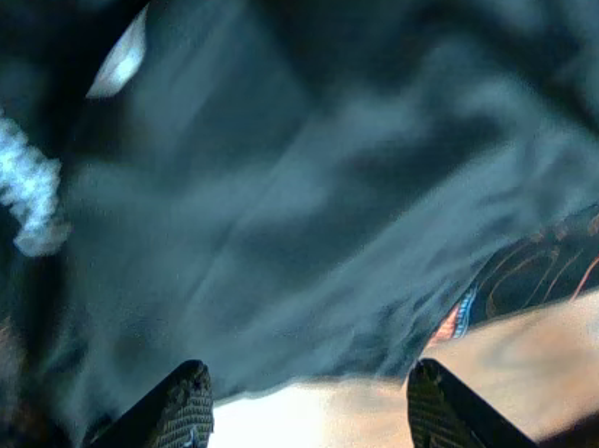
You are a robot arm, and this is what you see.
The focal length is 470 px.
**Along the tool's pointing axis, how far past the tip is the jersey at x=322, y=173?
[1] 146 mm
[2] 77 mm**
2

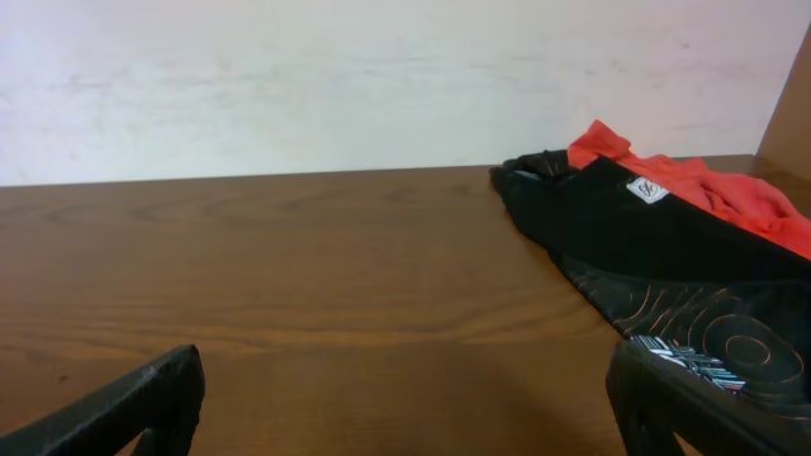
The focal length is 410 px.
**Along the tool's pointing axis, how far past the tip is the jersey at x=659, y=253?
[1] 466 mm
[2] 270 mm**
2

